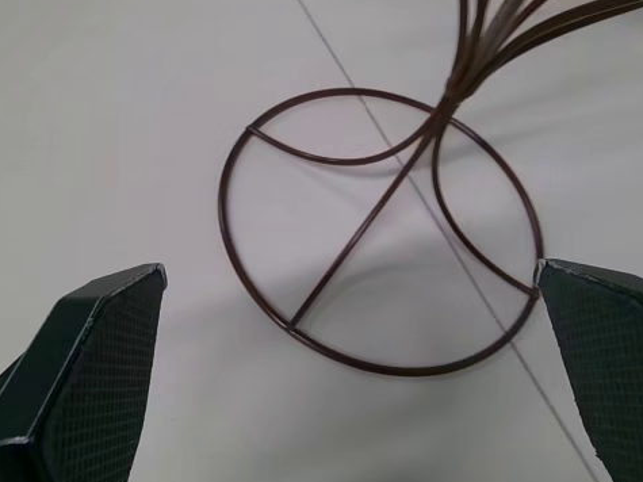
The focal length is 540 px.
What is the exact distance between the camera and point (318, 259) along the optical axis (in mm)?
253

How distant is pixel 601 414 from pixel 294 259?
0.17 metres

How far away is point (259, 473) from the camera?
0.19 metres

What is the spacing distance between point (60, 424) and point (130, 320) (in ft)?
0.08

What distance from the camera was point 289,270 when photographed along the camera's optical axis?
0.805 ft

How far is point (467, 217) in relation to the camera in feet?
0.95

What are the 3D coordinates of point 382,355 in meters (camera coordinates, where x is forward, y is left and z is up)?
(0.233, -0.026, -0.050)

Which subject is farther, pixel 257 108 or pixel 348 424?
pixel 257 108

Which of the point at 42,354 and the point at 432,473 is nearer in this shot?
the point at 42,354

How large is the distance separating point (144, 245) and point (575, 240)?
22.5 cm

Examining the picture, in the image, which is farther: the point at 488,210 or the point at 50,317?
the point at 488,210

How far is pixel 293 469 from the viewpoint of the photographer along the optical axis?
195mm

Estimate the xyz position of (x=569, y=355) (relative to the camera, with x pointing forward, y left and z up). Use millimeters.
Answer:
(98, -44, -20)

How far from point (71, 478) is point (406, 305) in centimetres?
20.3

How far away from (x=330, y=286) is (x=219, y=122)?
0.11 m

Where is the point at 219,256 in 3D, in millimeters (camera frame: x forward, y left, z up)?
(240, 46, -7)

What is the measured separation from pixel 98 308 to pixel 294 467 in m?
0.15

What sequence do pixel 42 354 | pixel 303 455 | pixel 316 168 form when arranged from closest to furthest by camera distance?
pixel 42 354, pixel 303 455, pixel 316 168

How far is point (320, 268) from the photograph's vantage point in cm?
25.0

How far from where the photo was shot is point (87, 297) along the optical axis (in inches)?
2.95

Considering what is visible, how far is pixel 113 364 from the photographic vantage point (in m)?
0.07

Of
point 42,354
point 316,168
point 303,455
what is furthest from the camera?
point 316,168

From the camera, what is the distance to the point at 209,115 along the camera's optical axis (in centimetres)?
28.6
